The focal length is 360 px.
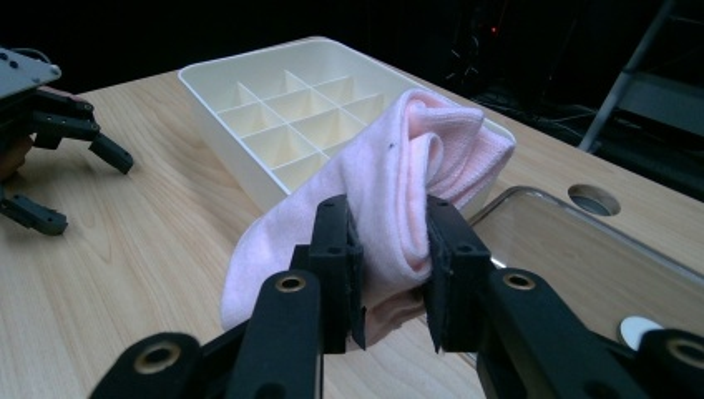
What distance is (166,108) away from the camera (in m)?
0.464

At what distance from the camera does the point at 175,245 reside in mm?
299

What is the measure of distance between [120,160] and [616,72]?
205.7 cm

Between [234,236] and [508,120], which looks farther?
[508,120]

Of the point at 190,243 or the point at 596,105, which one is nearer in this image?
the point at 190,243

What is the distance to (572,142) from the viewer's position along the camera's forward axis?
1.672 metres

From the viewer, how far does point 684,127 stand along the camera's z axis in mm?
1351

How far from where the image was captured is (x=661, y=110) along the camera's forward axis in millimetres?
1373

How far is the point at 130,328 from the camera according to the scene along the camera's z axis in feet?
0.801

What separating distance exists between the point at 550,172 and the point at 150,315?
0.410m

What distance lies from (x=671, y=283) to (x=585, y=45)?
1773mm

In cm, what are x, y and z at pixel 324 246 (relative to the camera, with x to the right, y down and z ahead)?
(-0.5, 1.0, 7.3)

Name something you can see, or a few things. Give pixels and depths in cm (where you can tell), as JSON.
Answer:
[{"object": "white disc", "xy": [640, 330]}, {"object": "sock", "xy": [399, 190], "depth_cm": 8.3}]

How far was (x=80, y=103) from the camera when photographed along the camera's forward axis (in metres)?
0.341

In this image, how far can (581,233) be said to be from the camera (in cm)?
33.1

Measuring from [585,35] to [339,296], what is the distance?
6.772 feet

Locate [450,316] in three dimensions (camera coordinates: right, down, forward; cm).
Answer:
(2.0, 2.4, 7.3)
